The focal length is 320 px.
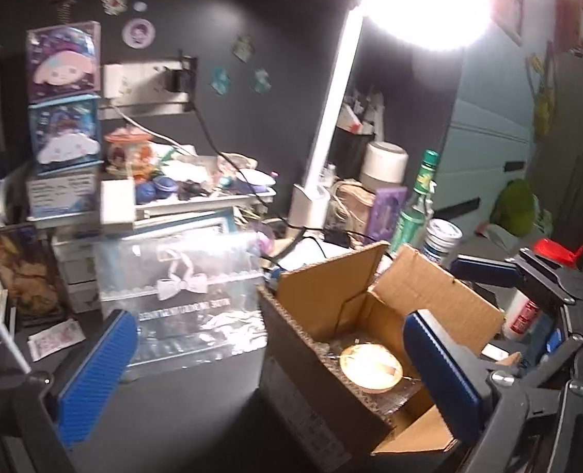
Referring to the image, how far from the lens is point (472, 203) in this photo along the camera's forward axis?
1.071m

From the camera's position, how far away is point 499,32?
93.4 cm

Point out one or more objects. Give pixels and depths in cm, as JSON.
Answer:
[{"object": "socket plate", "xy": [148, 87], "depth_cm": 45.6}, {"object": "dark tabletop", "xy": [190, 428], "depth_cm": 28.9}]

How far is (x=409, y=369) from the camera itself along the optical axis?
0.327 meters

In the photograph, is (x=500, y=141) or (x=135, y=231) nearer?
(x=135, y=231)

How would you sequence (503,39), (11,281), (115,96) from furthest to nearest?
1. (503,39)
2. (115,96)
3. (11,281)

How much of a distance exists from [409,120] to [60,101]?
0.647m

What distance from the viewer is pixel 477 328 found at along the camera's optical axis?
27.6 cm

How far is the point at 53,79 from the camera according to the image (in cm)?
23.9

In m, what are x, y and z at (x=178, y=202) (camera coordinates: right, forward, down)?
(-0.145, 0.389, -0.043)

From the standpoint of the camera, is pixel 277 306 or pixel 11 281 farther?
pixel 11 281

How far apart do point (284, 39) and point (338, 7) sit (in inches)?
6.03

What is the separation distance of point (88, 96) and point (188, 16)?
24.3 cm

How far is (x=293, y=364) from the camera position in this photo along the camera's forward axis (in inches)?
9.59

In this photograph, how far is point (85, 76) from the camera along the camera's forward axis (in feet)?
0.895

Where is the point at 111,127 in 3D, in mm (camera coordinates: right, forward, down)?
(-296, 440, -178)

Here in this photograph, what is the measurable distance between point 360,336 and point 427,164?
0.306 m

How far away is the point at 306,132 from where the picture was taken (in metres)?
0.657
